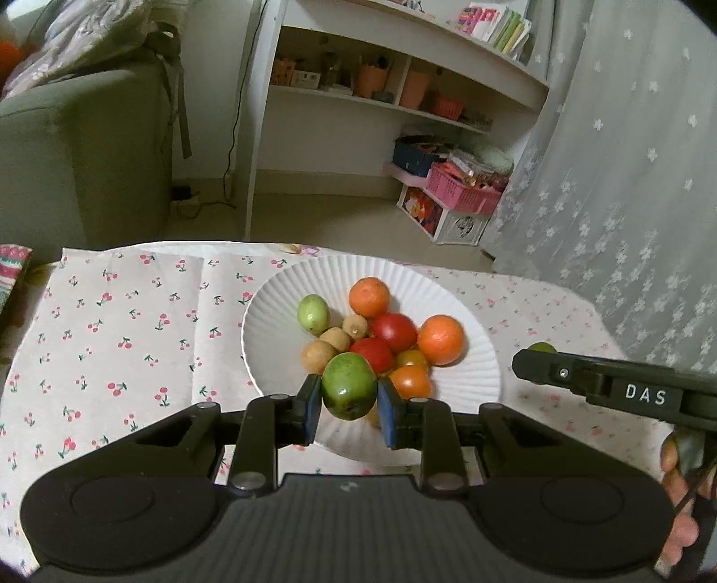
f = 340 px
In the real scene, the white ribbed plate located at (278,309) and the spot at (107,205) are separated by 288 mm, point to point.
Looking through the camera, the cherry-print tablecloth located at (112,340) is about 237 mm away.
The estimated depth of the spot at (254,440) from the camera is 76 mm.
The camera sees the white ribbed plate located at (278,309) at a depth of 269 mm.
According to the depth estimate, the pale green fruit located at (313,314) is 258 mm from the camera.
